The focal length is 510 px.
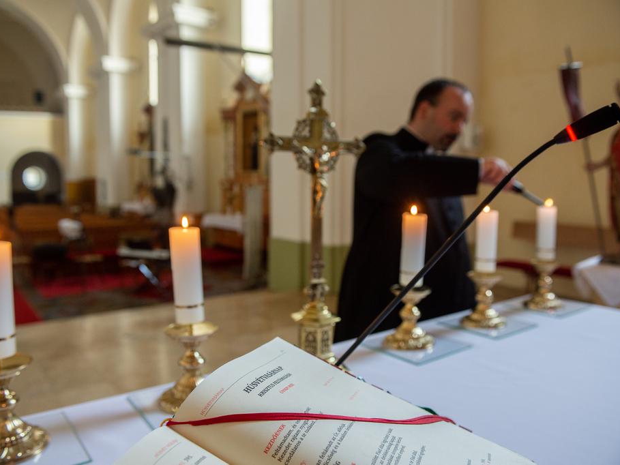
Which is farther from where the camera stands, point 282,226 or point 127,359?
point 282,226

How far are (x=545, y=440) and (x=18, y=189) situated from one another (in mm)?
24723

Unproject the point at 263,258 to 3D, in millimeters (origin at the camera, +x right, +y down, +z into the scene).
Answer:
(-728, 411, 8033)

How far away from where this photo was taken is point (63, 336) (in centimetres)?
407

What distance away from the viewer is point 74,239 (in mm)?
6985

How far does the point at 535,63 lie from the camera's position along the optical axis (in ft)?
16.4

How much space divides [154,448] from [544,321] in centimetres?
151

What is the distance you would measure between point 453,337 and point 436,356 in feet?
0.71

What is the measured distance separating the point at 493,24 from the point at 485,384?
498cm

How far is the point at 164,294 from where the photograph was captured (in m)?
6.12

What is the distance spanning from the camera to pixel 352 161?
16.0ft

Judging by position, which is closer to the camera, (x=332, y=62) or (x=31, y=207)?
(x=332, y=62)

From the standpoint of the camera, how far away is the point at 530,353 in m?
1.42

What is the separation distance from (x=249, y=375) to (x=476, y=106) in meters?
5.29

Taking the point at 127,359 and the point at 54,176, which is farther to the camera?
the point at 54,176

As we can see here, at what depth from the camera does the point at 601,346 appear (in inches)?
58.9

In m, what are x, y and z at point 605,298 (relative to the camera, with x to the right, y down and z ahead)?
(1.79, 0.40, 3.15)

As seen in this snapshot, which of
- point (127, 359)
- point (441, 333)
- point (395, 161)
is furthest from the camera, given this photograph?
point (127, 359)

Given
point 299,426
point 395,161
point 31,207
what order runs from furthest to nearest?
point 31,207 → point 395,161 → point 299,426

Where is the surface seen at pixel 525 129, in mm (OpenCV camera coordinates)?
(2120, -1017, 5108)

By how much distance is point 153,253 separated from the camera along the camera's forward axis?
20.1ft

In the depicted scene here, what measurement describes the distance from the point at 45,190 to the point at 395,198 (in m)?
23.8

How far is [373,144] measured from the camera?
2.12m
